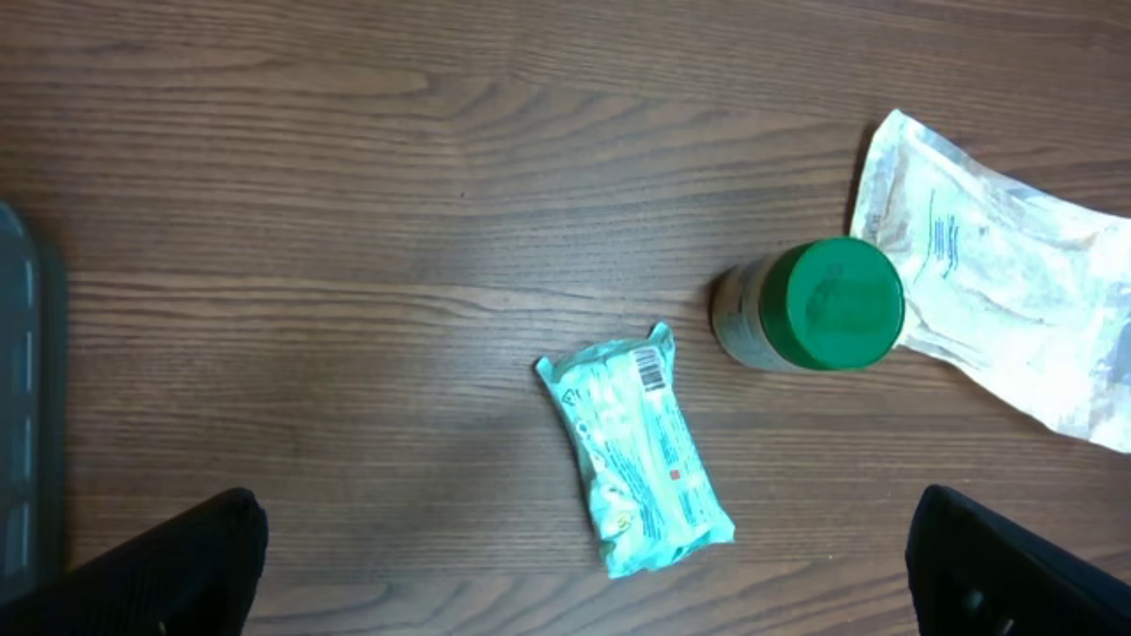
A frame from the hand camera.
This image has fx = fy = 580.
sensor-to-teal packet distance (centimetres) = 31
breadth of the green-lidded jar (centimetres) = 6
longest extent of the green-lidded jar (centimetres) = 10
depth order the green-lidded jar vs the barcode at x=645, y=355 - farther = barcode
